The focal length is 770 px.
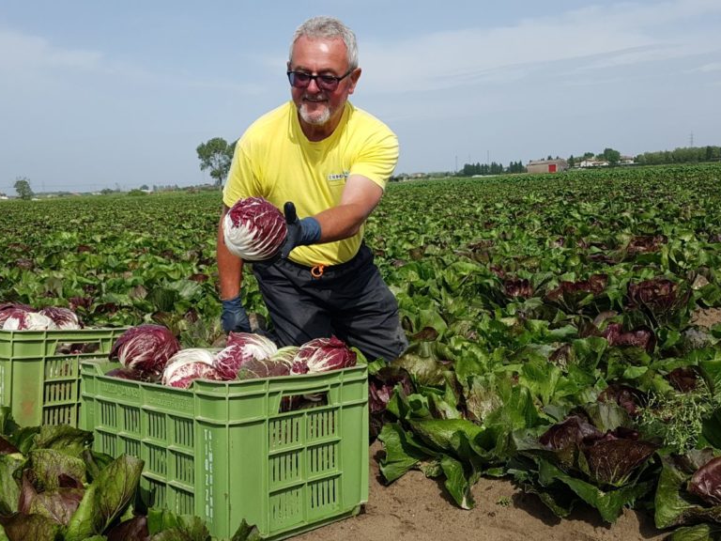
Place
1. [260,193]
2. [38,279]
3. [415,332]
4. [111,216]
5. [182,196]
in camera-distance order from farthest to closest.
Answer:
[182,196], [111,216], [38,279], [415,332], [260,193]

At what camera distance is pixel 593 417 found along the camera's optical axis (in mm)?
3312

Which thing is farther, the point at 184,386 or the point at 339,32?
the point at 339,32

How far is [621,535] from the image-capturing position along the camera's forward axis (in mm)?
2972

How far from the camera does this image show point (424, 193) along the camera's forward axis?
115 feet

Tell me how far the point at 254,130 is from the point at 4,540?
2.69m

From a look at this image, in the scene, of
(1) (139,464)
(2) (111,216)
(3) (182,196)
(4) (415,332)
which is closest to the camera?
(1) (139,464)

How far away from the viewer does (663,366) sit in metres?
3.99

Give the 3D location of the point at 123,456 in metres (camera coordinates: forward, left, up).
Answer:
(2.60, 0.81, -0.63)

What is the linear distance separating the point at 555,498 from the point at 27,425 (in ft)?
7.67

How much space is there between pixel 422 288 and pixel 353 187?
10.7 feet

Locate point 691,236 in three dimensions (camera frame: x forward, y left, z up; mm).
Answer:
(9173, -3884, 403)

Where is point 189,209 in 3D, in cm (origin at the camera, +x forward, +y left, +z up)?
(3024, 676, 239)

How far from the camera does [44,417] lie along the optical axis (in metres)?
3.55

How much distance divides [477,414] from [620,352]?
1143 mm

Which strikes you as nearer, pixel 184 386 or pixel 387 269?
pixel 184 386

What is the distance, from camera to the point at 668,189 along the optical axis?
23.9 metres

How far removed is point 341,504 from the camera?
2.96 m

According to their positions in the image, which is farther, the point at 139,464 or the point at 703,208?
the point at 703,208

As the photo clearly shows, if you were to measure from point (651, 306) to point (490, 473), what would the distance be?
2.75 meters

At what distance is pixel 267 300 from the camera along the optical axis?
4.84 meters

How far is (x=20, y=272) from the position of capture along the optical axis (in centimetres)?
849

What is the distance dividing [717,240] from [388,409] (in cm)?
655
